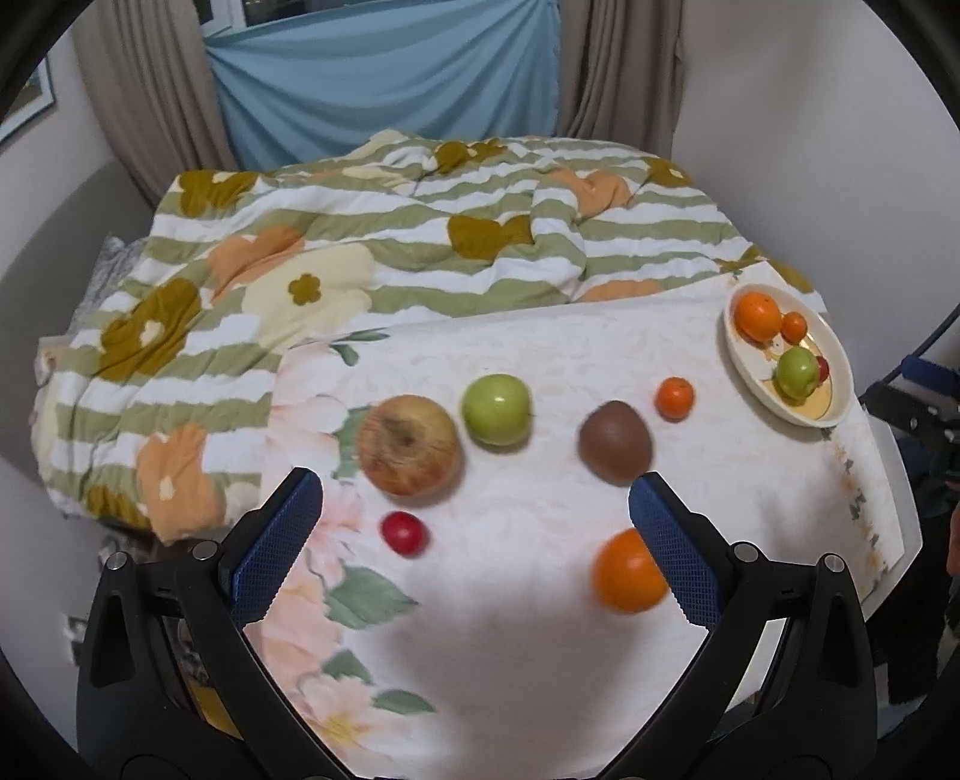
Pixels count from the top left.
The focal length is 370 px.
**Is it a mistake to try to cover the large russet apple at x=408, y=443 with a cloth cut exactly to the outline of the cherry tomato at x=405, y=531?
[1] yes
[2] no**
1

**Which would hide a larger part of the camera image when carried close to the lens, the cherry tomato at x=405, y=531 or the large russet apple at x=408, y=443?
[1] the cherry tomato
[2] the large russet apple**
2

